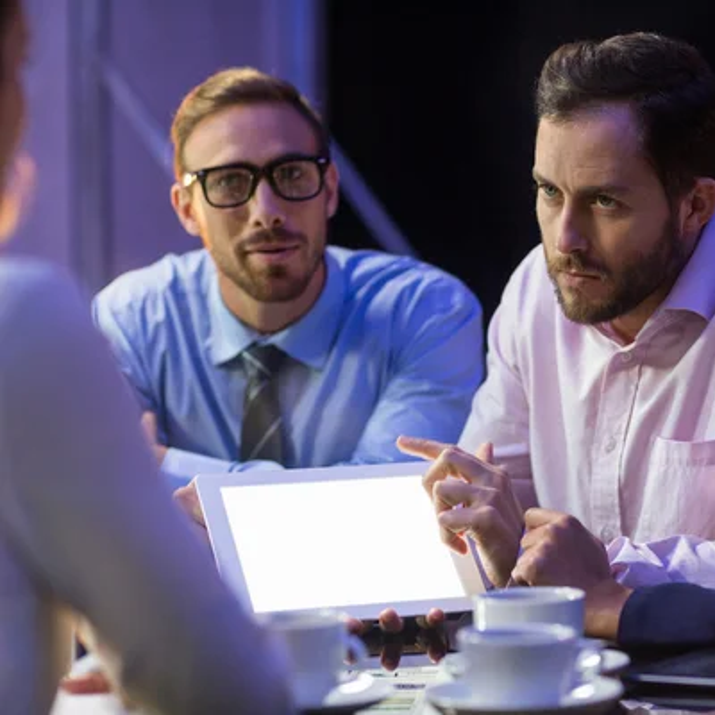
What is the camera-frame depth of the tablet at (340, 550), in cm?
315.1
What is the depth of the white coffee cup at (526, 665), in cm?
265.5
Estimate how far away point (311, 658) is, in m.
2.677
